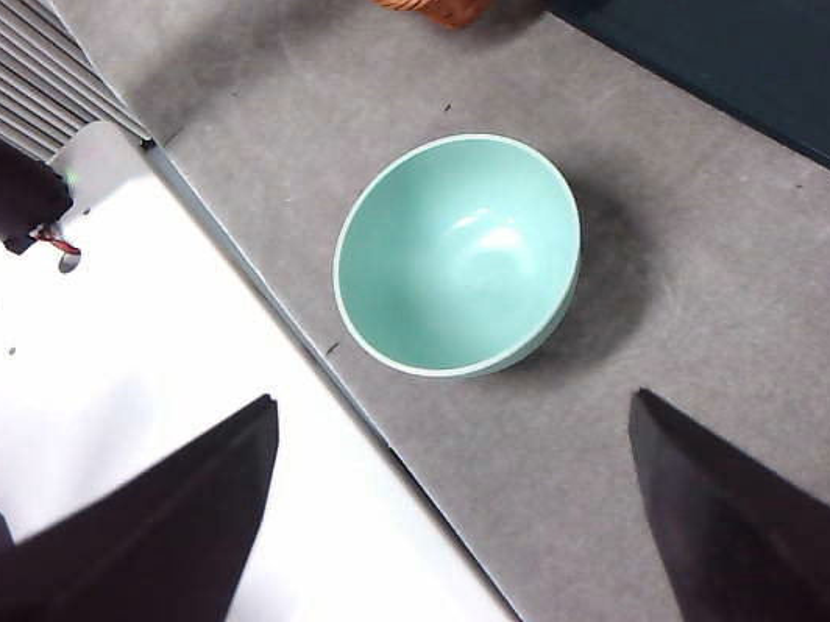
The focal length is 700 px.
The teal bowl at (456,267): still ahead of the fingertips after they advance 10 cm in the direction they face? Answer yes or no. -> yes
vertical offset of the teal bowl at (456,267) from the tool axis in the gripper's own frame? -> 7.4 cm down
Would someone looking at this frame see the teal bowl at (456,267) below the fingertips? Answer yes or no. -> no
